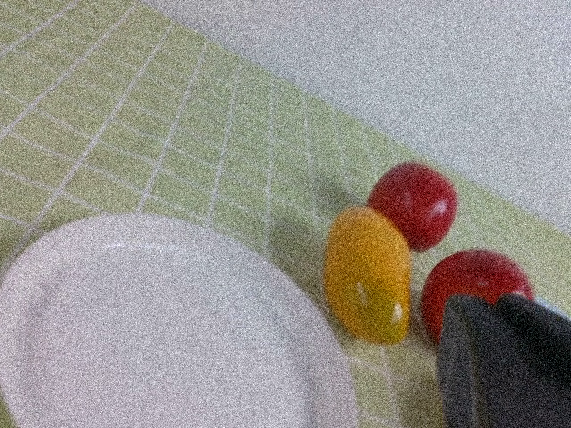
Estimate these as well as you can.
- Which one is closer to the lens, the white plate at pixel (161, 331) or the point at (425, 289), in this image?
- The white plate at pixel (161, 331).
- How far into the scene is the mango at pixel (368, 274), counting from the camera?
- 34.6 cm.
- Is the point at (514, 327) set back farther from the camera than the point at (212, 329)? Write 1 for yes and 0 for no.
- 0
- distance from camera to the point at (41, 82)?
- 42.5 cm.
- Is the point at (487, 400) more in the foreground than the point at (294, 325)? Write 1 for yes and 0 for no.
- 1
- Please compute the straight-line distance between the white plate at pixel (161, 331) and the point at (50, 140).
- 17.1 cm.
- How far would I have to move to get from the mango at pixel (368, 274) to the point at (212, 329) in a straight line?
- 10.7 cm.
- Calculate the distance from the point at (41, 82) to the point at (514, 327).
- 42.2 cm.
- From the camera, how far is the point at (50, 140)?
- 37.1 cm.
